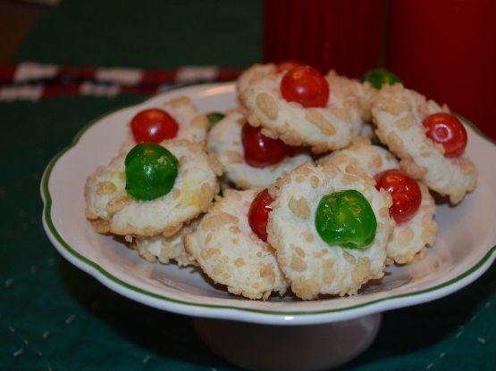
Operator: What's the length of the vector from the stack of cookies at 286,182 to the glazed cherry at 400,193 in centimeters?
Robot: about 5.4 cm
Operator: I'm curious how wide the candied green cherry at 346,219 is. Give it in centimeters.
Robot: about 2.1 cm
Operator: Could you tell me how long the stack of cookies at 286,182 is in the real world in centimeters?
Robot: about 15.5 cm
Operator: Give an estimate of the overall length of the cookie at 300,118. Give it in centimeters.
Robot: about 5.2 cm
Operator: Give me the range from the camera to the stack of cookies at 286,182. Give it in centimeters.
Robot: about 42.0 cm
